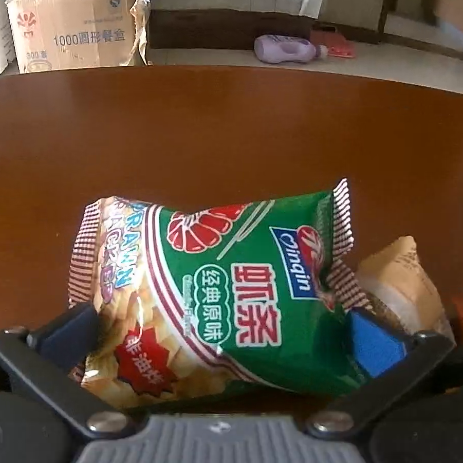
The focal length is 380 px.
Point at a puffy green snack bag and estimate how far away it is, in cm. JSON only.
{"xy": [206, 301], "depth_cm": 12.0}
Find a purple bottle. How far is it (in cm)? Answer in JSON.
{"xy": [269, 48], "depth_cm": 153.5}
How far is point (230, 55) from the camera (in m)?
1.63
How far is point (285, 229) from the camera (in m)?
0.14
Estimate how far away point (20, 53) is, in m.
1.26
